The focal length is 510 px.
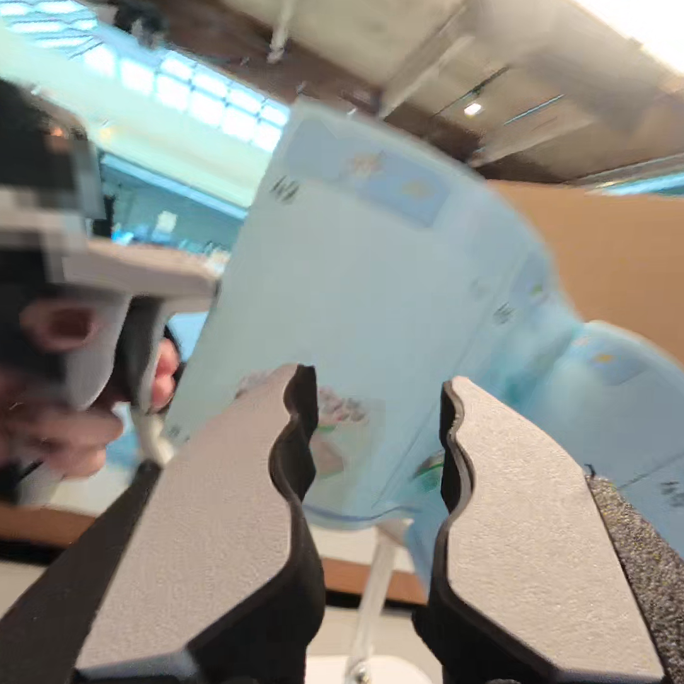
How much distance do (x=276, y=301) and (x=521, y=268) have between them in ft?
0.280

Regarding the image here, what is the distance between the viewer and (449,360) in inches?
6.95

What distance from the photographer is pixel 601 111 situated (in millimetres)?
590

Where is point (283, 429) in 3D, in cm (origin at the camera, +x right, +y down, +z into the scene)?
(-1.2, 1.8, 10.1)

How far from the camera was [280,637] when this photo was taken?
6.5cm

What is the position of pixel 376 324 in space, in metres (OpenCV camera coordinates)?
(0.012, -0.005, 0.168)

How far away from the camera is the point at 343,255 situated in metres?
0.168

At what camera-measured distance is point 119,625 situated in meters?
0.063

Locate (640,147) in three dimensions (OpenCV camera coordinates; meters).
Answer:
(2.746, -1.742, 4.805)

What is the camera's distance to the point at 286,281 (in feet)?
0.563

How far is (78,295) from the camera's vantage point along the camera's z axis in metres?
0.193

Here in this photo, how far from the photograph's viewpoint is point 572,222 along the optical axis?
30.5 cm

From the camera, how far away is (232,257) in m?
0.180
